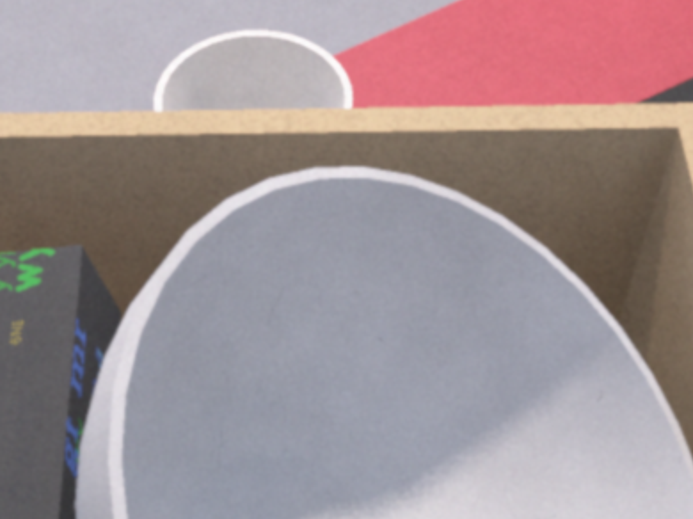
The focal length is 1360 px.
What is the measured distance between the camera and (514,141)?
43.5 centimetres

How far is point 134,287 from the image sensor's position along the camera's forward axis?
487mm

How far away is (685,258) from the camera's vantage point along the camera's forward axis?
0.426 m

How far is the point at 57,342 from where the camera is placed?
370mm

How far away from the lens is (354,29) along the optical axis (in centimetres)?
188.2

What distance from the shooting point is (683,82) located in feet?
2.442
